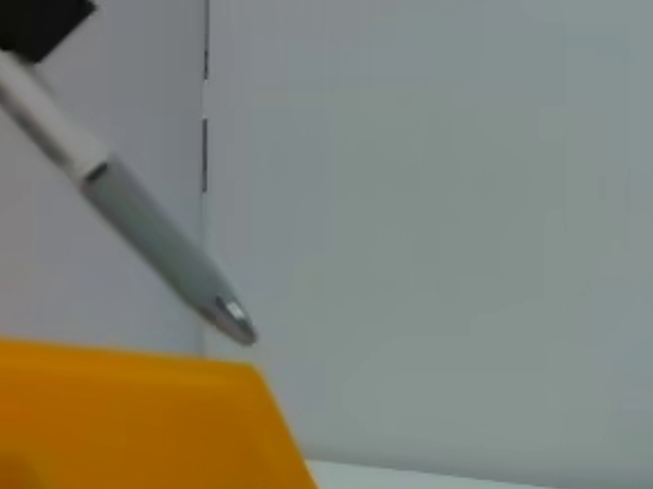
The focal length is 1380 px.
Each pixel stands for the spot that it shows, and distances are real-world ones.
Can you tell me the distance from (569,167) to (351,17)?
0.499 feet

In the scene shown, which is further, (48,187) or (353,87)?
(353,87)

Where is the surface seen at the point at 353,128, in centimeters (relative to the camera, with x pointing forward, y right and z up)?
(81.2, 1.6, 6.7)

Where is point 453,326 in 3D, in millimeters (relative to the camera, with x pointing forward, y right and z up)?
(802, 74, -47)

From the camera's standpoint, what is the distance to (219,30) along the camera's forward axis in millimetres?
834

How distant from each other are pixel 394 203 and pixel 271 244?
0.267 ft

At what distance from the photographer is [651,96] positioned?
75.3cm

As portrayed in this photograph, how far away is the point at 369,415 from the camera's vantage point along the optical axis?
32.49 inches

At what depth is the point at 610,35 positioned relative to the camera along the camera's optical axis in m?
0.76

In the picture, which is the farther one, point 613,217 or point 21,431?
point 613,217

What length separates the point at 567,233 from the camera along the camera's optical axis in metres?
0.78

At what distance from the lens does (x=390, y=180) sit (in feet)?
2.65

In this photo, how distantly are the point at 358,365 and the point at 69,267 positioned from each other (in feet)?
0.64

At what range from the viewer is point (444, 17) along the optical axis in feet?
2.58

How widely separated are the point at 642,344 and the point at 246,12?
29.9 centimetres

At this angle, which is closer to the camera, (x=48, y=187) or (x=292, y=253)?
(x=48, y=187)

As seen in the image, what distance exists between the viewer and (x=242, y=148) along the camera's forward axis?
2.746 feet

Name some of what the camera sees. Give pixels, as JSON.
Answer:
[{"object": "pen", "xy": [37, 101]}]
